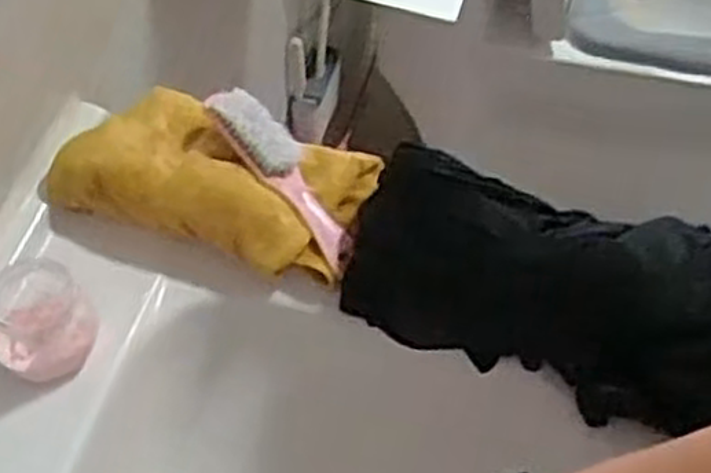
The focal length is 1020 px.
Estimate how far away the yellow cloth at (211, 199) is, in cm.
71.2
